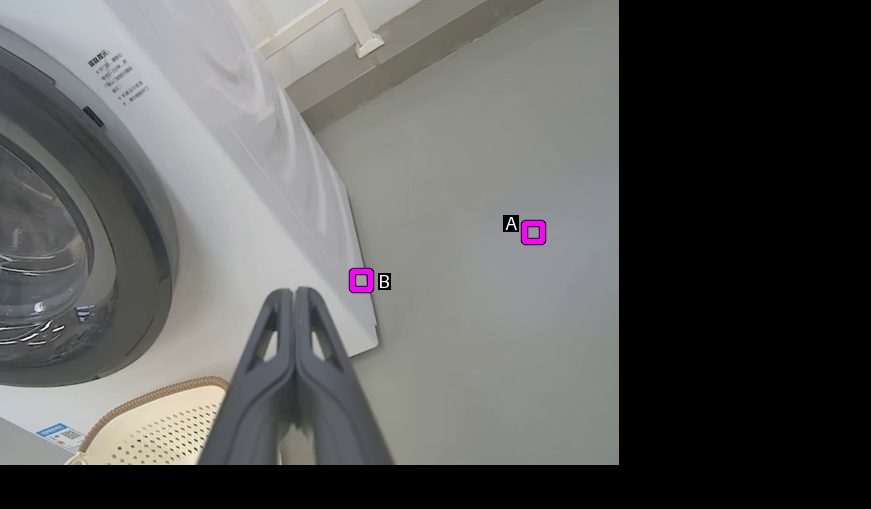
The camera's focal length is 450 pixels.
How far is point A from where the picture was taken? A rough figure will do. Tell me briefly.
I'd estimate 63 centimetres.
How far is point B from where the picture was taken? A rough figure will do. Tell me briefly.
It's roughly 65 centimetres from the lens.
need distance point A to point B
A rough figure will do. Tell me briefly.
It's about 24 centimetres.
